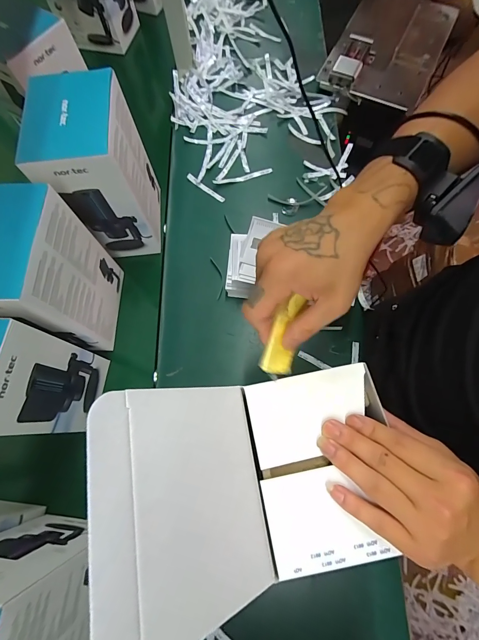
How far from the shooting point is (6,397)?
0.32m

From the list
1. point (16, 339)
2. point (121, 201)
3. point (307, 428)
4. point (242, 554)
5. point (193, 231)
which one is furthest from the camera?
point (193, 231)

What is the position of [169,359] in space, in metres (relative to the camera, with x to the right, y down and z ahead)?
(-0.116, 0.064, 0.529)

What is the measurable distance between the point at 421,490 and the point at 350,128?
30.48 inches

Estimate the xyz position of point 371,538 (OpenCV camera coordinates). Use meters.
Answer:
(0.101, 0.166, 0.245)

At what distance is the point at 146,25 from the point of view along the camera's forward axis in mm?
818

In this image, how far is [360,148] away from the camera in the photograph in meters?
0.79

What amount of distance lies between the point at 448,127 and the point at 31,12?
23.11 inches

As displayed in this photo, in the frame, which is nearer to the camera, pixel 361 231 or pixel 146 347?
pixel 361 231

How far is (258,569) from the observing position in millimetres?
235

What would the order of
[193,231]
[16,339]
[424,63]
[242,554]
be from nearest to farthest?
[242,554]
[16,339]
[193,231]
[424,63]

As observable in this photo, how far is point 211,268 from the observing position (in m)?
0.58

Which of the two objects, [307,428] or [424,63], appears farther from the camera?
[424,63]

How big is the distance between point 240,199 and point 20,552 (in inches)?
23.67

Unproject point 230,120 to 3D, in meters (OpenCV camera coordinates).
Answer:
(-0.019, -0.422, 0.684)

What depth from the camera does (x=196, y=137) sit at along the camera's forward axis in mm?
672

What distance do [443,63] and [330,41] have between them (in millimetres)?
562

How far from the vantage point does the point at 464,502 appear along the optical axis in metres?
0.21

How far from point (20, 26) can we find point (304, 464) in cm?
68.1

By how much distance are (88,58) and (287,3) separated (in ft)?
1.66

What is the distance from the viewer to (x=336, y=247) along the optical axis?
0.797 feet

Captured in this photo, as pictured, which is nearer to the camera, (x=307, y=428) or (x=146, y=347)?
(x=307, y=428)

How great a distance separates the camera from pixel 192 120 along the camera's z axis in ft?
2.25
